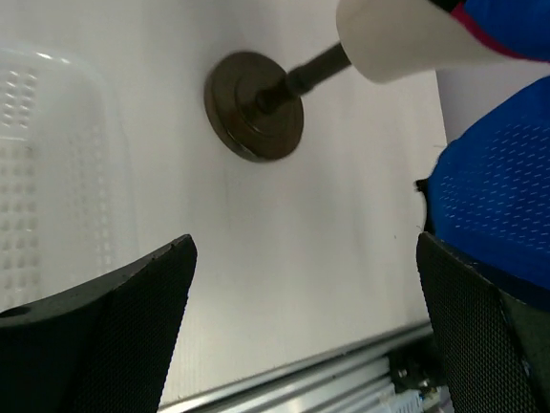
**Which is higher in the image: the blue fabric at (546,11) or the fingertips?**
the blue fabric at (546,11)

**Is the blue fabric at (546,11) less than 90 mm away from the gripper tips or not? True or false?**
false

